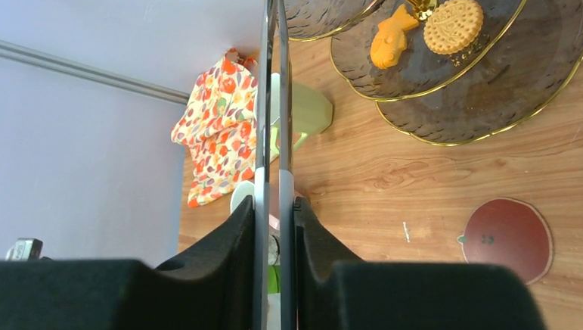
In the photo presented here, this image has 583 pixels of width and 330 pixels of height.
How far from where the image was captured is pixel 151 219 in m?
0.942

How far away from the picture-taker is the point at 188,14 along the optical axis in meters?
0.631

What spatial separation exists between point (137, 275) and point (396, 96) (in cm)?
30.2

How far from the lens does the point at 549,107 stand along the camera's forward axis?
31.8 cm

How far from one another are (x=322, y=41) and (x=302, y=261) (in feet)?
1.850

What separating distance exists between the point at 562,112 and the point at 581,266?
142 mm

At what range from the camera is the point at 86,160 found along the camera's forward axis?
0.850 meters

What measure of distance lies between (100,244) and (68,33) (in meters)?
0.518

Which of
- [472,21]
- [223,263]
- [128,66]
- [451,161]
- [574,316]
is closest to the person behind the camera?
[223,263]

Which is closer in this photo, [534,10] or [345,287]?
[345,287]

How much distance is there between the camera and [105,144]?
882 mm

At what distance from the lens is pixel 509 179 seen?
1.105ft

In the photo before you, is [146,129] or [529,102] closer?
[529,102]

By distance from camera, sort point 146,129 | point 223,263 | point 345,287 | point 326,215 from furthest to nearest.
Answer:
point 146,129 → point 326,215 → point 223,263 → point 345,287

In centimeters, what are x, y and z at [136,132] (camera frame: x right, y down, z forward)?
(-45.0, -9.3, 93.9)

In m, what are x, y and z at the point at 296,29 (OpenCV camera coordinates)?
(0.004, -0.108, 0.258)

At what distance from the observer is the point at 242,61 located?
781mm

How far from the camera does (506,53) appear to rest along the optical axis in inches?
13.75

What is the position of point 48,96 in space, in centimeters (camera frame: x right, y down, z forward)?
(-61.0, -17.2, 80.7)

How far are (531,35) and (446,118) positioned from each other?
11.5cm

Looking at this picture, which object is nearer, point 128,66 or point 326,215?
point 326,215

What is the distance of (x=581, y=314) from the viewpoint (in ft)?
0.925

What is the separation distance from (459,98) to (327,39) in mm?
283
